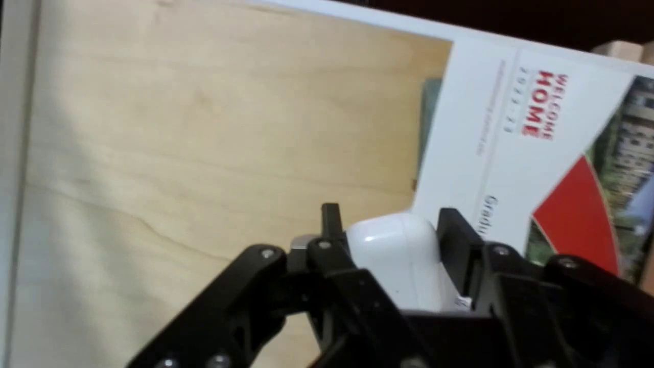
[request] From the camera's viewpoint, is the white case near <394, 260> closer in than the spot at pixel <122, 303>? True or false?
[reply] true
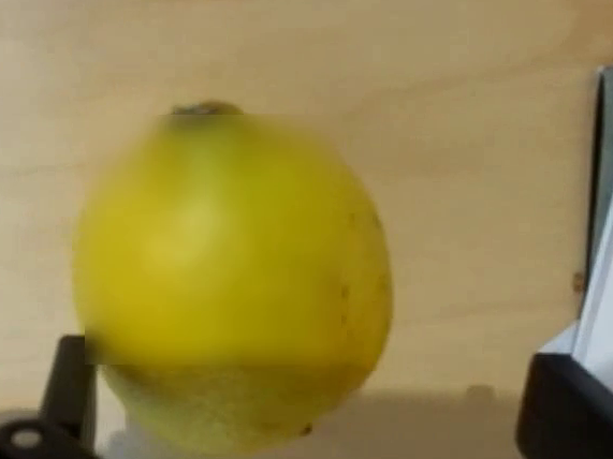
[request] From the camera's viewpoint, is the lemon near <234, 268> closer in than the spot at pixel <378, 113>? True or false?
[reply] true
